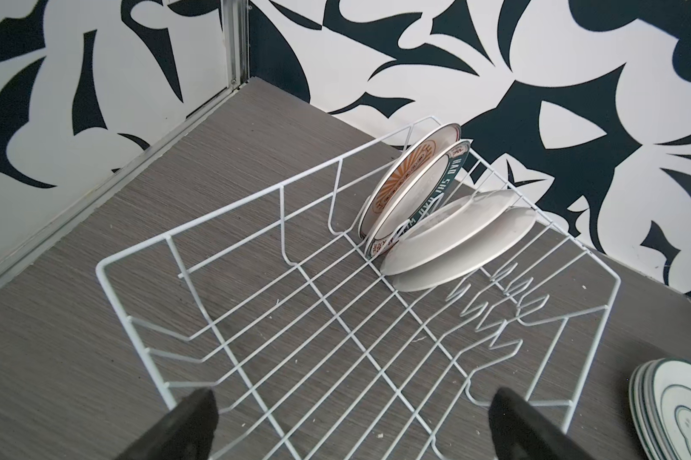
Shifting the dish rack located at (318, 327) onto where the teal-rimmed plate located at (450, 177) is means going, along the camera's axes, 7 inches to the right, 7 inches up and 3 inches forward.
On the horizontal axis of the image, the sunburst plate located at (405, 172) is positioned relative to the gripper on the right.
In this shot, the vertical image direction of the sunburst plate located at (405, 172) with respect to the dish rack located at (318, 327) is up.
